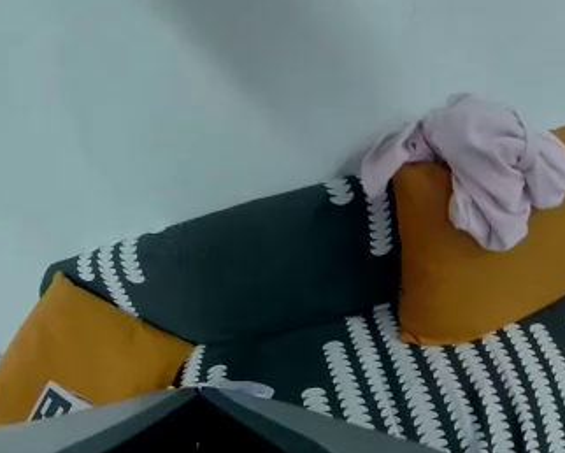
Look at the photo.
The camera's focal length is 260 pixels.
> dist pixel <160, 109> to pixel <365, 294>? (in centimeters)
Roughly 56.8 centimeters in a straight line.
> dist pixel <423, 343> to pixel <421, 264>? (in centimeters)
Roughly 18.2 centimeters in a straight line.
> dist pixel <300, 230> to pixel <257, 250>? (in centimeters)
Roughly 9.5 centimeters in a straight line.
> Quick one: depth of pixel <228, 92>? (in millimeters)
449 millimeters or so.
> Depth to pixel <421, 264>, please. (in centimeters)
I'd say 46.5 centimeters.
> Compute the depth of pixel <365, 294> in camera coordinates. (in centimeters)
Somewhere near 60.0 centimeters.
